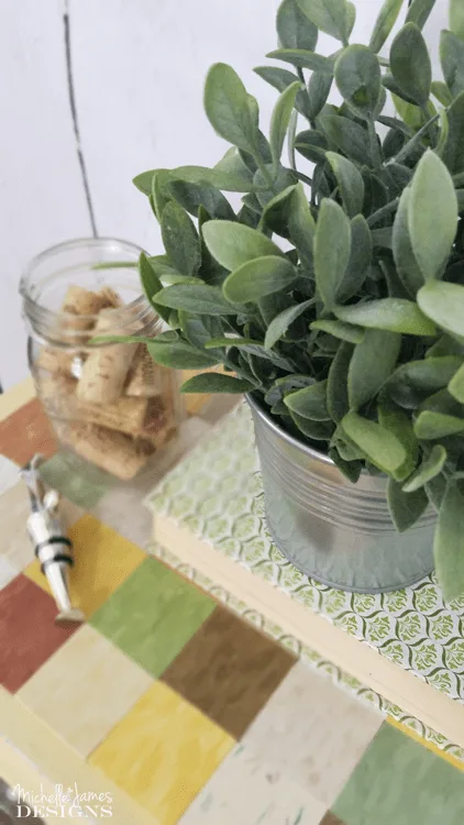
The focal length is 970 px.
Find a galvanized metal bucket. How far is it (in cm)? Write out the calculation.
Pixel: (335, 518)
Opposite edges: (247, 399), (412, 582)
Span in pixels = sqrt((412 - 247)^2 + (582 - 399)^2) = 246 px
Real span ≈ 10.5 cm
Depth = focal length * real span / span in pixels = 970 * 10.5 / 246 = 41.4 cm
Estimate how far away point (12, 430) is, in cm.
57.4
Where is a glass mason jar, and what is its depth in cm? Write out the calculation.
Pixel: (99, 373)
Opposite edges: (68, 243), (130, 479)
Span in pixels = sqrt((130 - 68)^2 + (479 - 243)^2) = 244 px
Real span ≈ 13.2 cm
Depth = focal length * real span / span in pixels = 970 * 13.2 / 244 = 52.5 cm
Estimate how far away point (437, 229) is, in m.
0.29
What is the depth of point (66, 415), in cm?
53.8
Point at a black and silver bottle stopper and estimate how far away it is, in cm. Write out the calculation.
Pixel: (50, 540)
Opposite edges: (32, 459), (67, 622)
Span in pixels = sqrt((67 - 32)^2 + (622 - 459)^2) = 167 px
Real span ≈ 8.5 cm
Depth = focal length * real span / span in pixels = 970 * 8.5 / 167 = 49.4 cm
